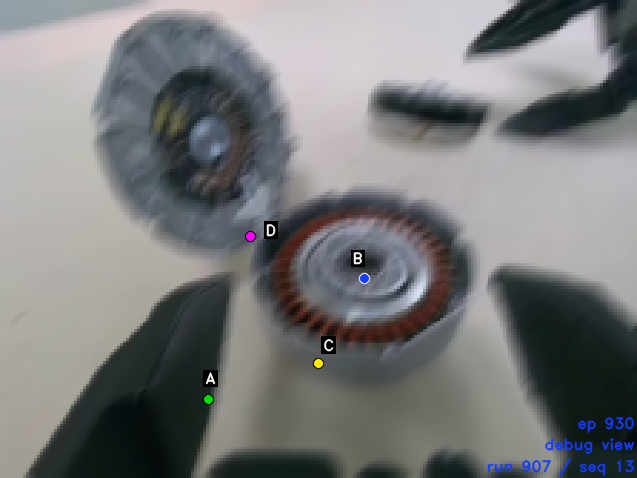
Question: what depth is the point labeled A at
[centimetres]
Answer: 8.5 cm

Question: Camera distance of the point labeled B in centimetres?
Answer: 16.2 cm

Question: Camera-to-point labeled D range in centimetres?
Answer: 17.2 cm

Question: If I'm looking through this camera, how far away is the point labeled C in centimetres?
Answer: 14.8 cm

